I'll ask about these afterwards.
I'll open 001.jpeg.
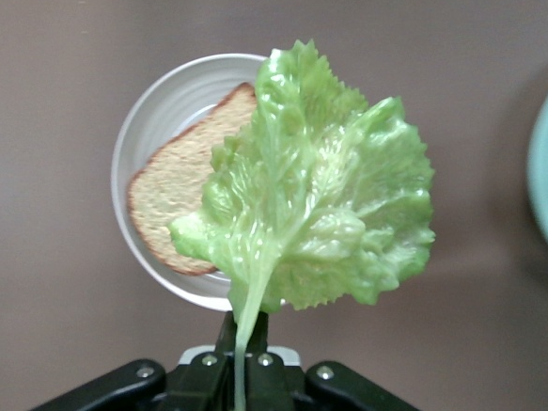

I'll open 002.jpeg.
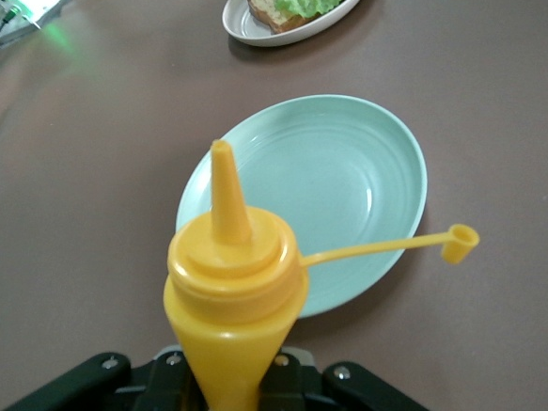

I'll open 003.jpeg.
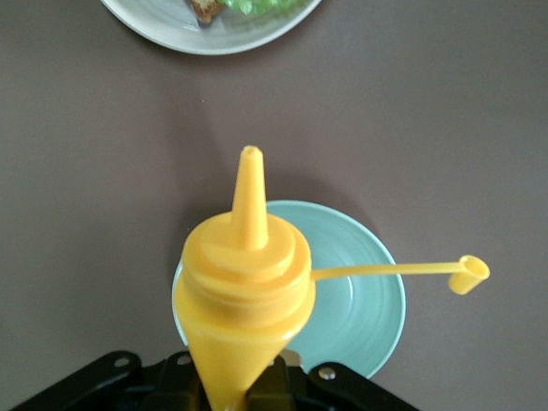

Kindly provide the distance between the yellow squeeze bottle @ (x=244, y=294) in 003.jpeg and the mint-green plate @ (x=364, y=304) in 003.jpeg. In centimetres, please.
~25.5cm.
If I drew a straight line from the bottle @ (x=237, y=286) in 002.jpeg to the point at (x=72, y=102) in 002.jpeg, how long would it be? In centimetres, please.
~59.2cm.
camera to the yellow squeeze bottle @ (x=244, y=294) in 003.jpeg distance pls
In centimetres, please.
~9.2cm.
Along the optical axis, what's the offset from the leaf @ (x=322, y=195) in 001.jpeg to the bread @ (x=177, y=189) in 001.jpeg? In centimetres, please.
~14.7cm.
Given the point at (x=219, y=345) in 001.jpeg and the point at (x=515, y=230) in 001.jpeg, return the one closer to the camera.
The point at (x=219, y=345) in 001.jpeg.
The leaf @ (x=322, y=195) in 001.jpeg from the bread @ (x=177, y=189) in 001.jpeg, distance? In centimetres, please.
~17.4cm.
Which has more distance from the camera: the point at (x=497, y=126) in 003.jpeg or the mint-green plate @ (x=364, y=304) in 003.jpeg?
The mint-green plate @ (x=364, y=304) in 003.jpeg.
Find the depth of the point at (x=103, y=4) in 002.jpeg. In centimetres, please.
~76.7cm.
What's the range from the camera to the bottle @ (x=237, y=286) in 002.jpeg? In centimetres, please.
~9.8cm.
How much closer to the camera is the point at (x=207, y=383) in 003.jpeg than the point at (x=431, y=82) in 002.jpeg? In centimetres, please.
21.2cm.
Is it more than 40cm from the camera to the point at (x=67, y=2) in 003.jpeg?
Nope.
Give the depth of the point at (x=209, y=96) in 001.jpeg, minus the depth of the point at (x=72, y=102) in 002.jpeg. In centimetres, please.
-27.7cm.
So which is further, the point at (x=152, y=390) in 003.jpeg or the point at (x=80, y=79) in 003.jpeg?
The point at (x=80, y=79) in 003.jpeg.
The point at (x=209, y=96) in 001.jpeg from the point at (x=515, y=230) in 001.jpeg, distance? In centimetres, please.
~25.5cm.
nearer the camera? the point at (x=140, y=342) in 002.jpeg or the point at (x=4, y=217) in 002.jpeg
The point at (x=140, y=342) in 002.jpeg.
